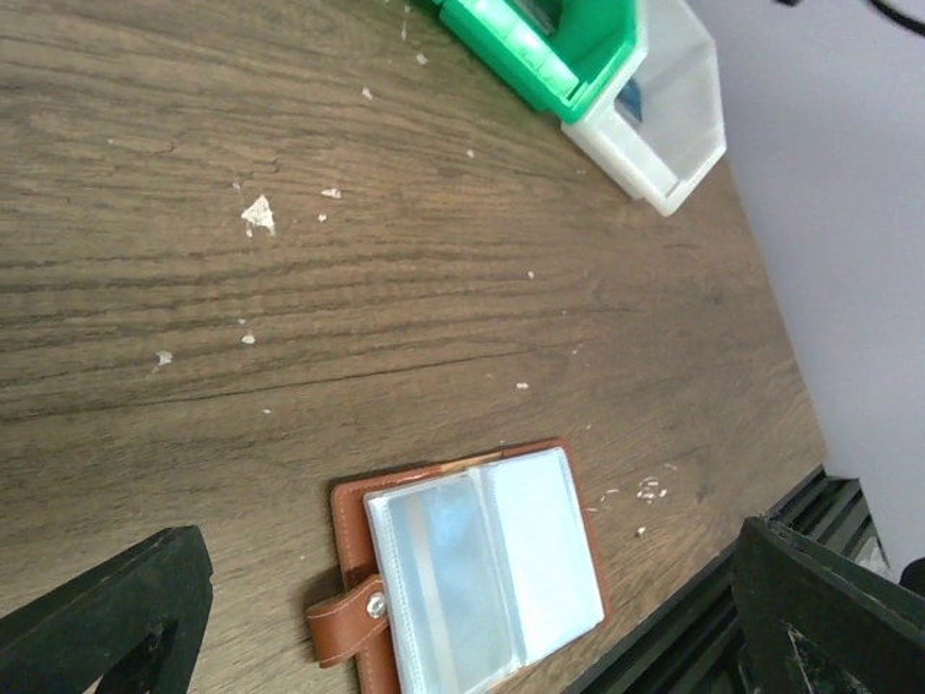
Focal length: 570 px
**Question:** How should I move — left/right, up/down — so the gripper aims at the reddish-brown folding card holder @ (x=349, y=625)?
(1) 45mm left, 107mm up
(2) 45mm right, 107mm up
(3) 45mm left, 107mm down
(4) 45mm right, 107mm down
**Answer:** 3

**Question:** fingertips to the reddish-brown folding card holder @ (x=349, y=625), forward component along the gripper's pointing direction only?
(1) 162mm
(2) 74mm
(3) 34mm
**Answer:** 2

